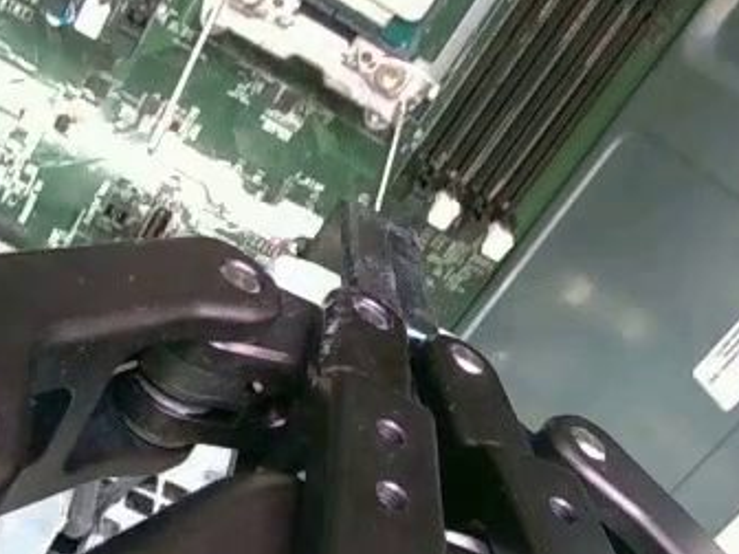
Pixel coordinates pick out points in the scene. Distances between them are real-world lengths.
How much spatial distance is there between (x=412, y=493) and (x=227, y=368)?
0.119 feet

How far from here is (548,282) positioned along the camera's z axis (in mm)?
270

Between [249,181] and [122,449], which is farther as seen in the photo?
[249,181]

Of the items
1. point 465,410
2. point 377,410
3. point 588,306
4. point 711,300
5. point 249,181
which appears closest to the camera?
point 377,410

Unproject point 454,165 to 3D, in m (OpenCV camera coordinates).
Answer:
(0.026, -0.034, 0.275)

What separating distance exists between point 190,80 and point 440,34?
0.075m

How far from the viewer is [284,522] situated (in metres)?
0.081

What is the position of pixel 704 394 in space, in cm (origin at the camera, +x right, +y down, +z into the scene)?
(7.1, 2.5, 19.0)

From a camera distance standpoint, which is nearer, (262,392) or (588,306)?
(262,392)

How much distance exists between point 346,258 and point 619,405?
3.77 inches

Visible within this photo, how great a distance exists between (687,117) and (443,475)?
174 mm

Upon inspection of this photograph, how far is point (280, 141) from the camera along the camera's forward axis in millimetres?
270

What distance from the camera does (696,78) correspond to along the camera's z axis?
254 mm

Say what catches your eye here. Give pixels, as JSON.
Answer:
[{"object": "thin wire levers", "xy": [190, 67]}]

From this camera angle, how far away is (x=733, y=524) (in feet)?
0.505

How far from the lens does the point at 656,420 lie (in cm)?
19.8

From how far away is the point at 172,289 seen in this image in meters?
0.105

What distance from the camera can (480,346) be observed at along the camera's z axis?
288 mm
